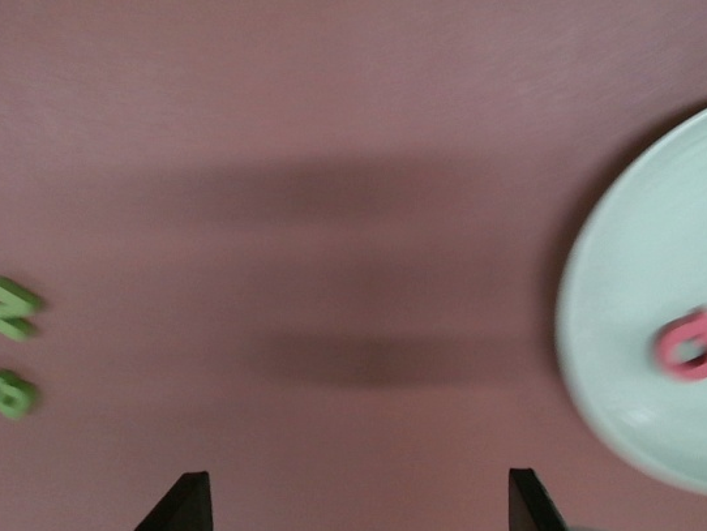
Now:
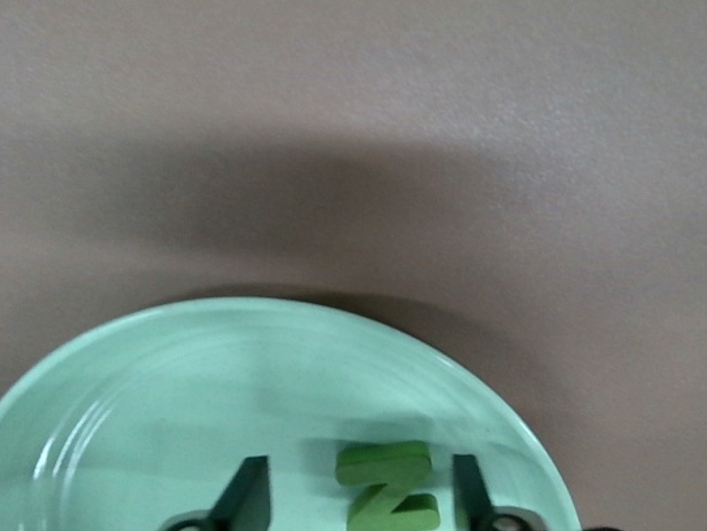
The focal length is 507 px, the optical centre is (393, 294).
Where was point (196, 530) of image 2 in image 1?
on the gripper
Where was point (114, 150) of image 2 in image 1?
[651, 4]
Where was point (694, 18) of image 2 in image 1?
out of view
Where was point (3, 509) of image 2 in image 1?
[579, 282]
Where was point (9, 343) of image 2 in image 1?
[559, 170]
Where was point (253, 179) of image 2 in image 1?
out of view
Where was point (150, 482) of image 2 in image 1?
[665, 256]
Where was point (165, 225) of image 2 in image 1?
[686, 54]
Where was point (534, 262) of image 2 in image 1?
out of view
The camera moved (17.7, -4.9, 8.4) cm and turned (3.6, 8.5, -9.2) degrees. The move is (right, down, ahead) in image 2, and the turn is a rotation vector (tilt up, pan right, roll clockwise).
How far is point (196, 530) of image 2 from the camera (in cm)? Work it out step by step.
In image 1: it moves with the camera, so can't triangulate
Estimated depth ≈ 11.2 cm
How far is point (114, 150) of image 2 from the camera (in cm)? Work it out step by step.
In image 1: (651, 4)
Lens distortion: small
Corrected for the turn = (651, 4) rotated by (-3.6, -8.5, 9.2) degrees = (592, 96)
Disparity in x = 592 - 114 = 478 px
Pixels from centre = 592 - 393 = 199 px
Depth = (focal length × move right - pixels from centre × move ahead) / disparity = (507 × 17.7 - 199 × 8.4) / 478 = (8973.9 - 1671.6) / 478 = 7302.3 / 478 = 15.3 cm
